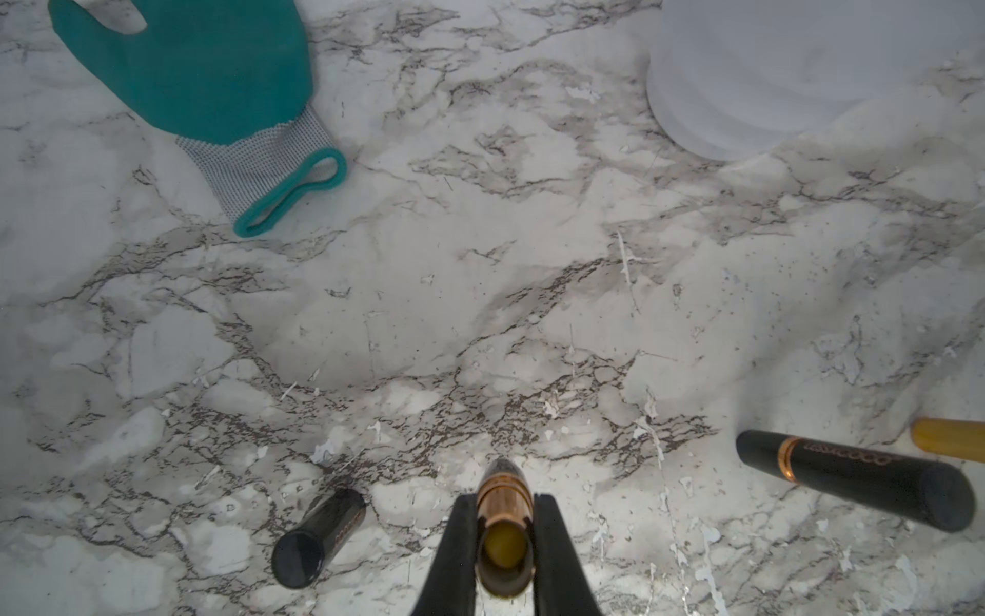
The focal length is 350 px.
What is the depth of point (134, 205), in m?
0.19
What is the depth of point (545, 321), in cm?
19.2
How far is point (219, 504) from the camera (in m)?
0.17
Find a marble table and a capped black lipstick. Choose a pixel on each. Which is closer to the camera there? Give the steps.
Marble table: at (480, 268), depth ≈ 19.4 cm
Capped black lipstick: at (852, 481), depth ≈ 13.0 cm
Depths: 13.0 < 19.4
Answer: capped black lipstick
